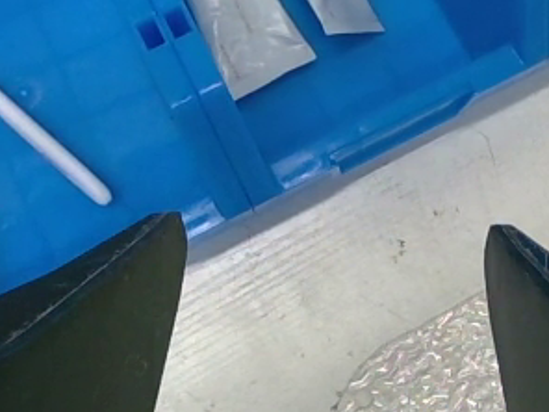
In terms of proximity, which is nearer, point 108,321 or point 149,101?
point 108,321

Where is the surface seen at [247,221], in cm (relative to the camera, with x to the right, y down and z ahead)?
(-1.3, 0.7, 36.7)

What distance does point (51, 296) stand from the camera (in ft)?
0.34

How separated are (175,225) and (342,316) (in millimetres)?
218

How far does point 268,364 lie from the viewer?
357 mm

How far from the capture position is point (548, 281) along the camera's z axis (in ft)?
0.34

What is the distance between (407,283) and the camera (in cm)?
36.1

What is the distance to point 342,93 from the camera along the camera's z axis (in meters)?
0.37

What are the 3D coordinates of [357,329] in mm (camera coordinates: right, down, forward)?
(41, 60, 358)

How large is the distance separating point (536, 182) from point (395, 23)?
11.1 cm

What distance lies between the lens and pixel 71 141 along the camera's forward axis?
0.37 metres

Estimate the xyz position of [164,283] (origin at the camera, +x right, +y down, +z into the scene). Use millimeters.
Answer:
(-21, 14, 143)

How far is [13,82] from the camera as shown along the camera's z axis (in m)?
0.38

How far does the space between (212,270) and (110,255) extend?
24.3 centimetres

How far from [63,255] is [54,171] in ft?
0.14

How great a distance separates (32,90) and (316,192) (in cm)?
15.0

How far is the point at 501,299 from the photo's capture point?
130 millimetres

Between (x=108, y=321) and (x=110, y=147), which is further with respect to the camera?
(x=110, y=147)

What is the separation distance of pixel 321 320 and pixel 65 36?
7.57 inches

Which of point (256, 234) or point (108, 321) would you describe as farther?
point (256, 234)

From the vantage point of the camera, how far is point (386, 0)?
377 millimetres
